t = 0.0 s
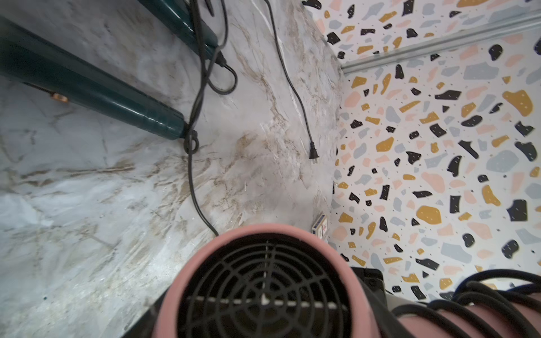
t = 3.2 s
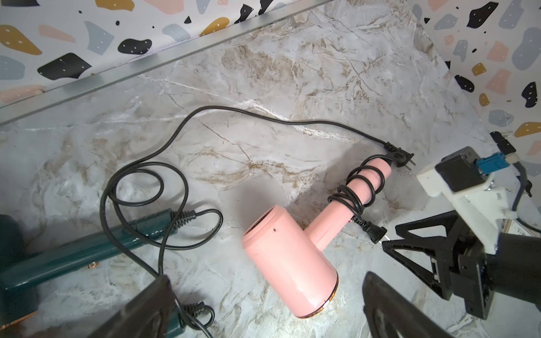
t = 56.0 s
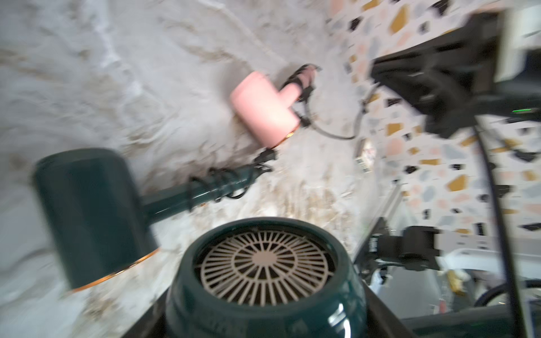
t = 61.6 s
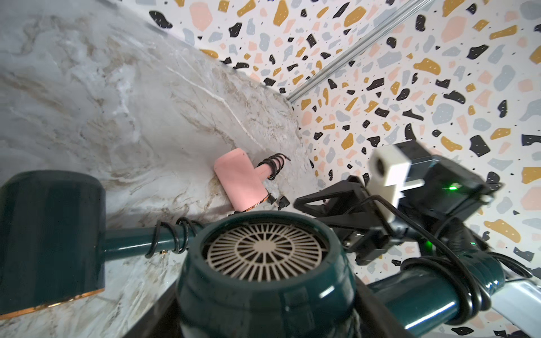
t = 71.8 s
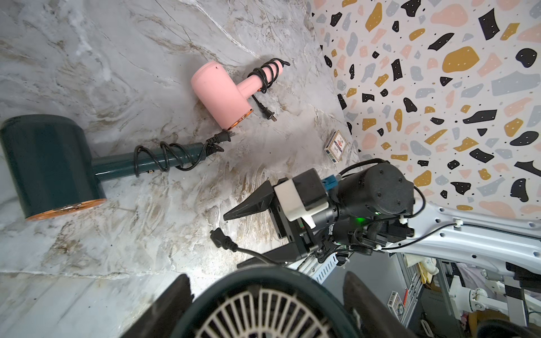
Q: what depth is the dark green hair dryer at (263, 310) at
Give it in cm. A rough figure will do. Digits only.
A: 7
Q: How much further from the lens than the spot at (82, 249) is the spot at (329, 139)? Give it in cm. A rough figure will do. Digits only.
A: 35
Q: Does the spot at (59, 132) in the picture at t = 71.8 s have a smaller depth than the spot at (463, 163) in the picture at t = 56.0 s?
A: yes
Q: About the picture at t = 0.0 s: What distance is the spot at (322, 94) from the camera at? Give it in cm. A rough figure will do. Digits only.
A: 59
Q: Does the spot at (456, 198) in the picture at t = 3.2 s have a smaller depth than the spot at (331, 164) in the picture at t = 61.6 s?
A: yes
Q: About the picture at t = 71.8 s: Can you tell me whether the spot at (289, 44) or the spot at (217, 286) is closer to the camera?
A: spot at (217, 286)
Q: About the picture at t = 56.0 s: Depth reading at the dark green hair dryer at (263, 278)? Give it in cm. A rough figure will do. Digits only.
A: 7
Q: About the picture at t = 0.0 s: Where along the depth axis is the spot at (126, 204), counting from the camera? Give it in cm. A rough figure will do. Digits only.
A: 21
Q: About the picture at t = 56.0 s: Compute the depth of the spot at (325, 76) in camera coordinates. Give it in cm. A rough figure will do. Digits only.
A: 58
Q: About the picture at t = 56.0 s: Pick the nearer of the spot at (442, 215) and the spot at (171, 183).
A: spot at (171, 183)
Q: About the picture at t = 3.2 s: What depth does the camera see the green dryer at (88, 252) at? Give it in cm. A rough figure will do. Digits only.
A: 21
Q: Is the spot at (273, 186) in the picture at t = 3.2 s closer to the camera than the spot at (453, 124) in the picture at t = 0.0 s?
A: yes
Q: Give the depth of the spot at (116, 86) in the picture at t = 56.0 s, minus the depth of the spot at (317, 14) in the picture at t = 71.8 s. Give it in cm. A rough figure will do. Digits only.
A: -42
